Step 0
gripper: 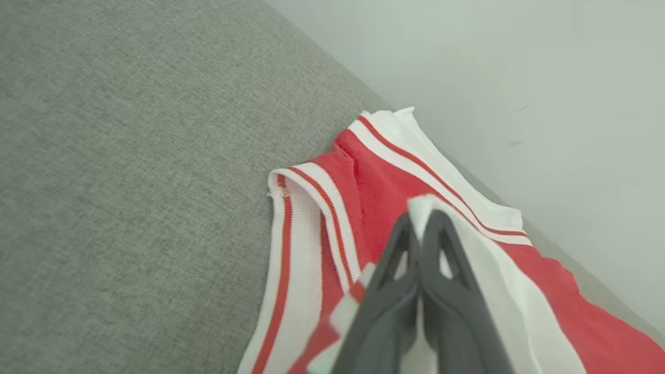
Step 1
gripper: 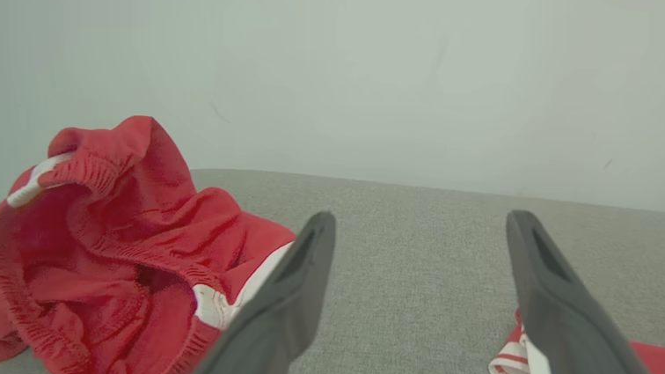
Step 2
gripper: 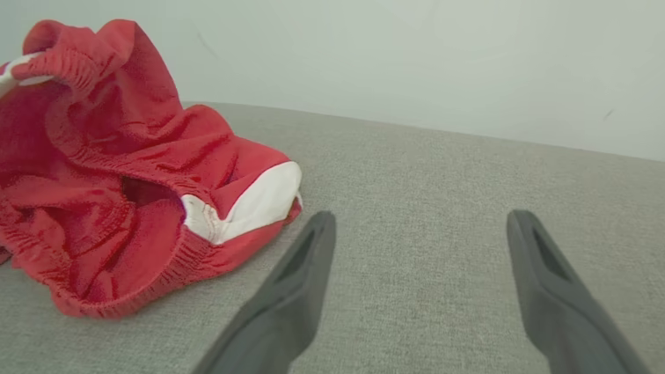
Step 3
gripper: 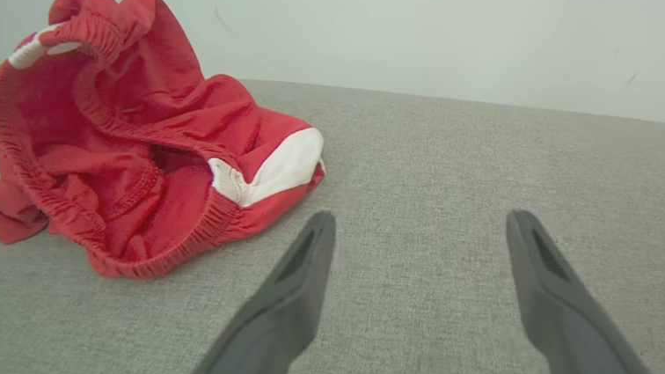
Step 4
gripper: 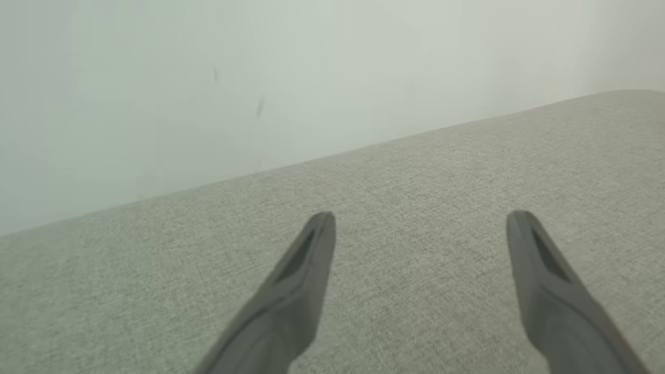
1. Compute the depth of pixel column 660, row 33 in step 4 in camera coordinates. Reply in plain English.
The camera sees pixel column 660, row 33 in step 4 at a depth of 705 mm.
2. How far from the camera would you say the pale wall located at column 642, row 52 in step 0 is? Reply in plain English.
The estimated depth of the pale wall located at column 642, row 52 in step 0 from the camera is 403 mm.
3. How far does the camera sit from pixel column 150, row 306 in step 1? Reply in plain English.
The distance from the camera to pixel column 150, row 306 in step 1 is 284 mm.
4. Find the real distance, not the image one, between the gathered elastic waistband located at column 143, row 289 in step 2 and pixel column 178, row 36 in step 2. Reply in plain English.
Measured point to point, the gathered elastic waistband located at column 143, row 289 in step 2 and pixel column 178, row 36 in step 2 are 523 mm apart.
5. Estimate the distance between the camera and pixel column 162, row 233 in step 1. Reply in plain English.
The range from the camera to pixel column 162, row 233 in step 1 is 320 mm.
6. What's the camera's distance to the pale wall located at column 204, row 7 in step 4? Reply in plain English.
The distance between the lens and the pale wall located at column 204, row 7 in step 4 is 410 mm.
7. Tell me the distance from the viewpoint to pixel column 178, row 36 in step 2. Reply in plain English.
Pixel column 178, row 36 in step 2 lies at roughly 658 mm from the camera.
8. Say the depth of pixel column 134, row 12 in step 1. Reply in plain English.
The distance between the camera and pixel column 134, row 12 in step 1 comes out to 652 mm.
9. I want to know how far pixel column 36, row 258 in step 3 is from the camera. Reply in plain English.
The image puts pixel column 36, row 258 in step 3 at a depth of 273 mm.
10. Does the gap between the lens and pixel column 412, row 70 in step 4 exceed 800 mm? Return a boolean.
false
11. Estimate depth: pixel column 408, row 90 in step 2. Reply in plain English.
The distance between the camera and pixel column 408, row 90 in step 2 comes out to 619 mm.
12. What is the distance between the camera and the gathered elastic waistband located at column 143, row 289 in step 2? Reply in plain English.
The gathered elastic waistband located at column 143, row 289 in step 2 lies at roughly 222 mm from the camera.
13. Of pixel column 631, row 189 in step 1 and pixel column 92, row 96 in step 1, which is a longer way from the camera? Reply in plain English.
Of the pair pixel column 631, row 189 in step 1 and pixel column 92, row 96 in step 1, the one farther out is pixel column 92, row 96 in step 1.
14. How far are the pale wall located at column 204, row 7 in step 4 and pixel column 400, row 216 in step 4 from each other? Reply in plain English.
Taking depth into account, the pale wall located at column 204, row 7 in step 4 and pixel column 400, row 216 in step 4 are 298 mm apart.
